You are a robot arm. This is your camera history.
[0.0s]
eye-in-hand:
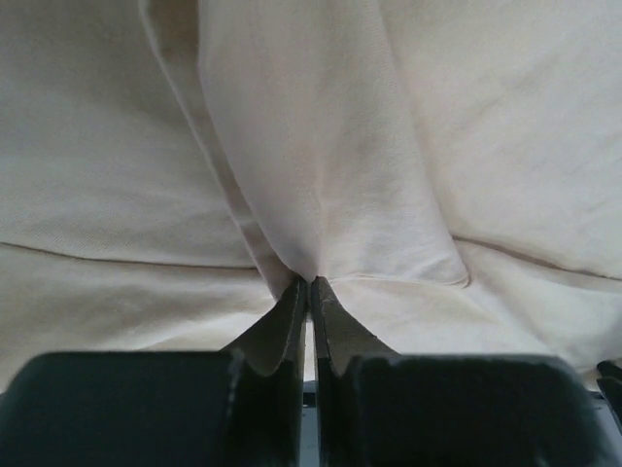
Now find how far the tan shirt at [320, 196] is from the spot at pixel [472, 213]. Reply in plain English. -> The distance is about 7.7 cm.
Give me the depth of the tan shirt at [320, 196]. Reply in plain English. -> Roughly 13.9 cm.
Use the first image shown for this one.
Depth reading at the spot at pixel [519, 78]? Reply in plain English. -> It's about 12.8 cm away.
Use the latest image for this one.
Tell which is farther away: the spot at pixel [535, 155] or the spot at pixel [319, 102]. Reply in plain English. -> I'd go with the spot at pixel [535, 155].
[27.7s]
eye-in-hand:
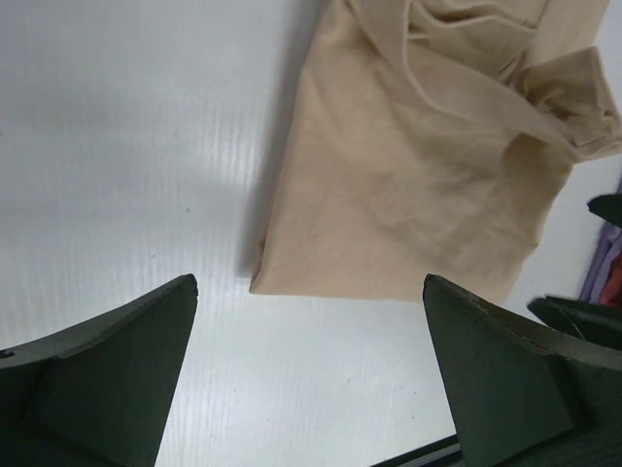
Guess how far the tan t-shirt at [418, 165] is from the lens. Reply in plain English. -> About 25.9 cm.
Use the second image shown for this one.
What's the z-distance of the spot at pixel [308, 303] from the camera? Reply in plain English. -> I'd say 25.8 cm.
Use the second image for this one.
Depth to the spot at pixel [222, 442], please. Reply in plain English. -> Estimated at 25.9 cm.
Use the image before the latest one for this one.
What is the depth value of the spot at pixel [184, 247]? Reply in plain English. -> Approximately 13.6 cm.
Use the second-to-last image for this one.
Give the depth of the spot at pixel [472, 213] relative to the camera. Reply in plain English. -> Around 17.2 cm.
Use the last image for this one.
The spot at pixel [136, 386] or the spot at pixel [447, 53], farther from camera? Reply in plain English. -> I'd go with the spot at pixel [447, 53].
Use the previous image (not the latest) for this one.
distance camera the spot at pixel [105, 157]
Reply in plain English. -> Approximately 10.5 cm.
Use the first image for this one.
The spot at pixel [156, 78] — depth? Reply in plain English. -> Approximately 9.6 cm.
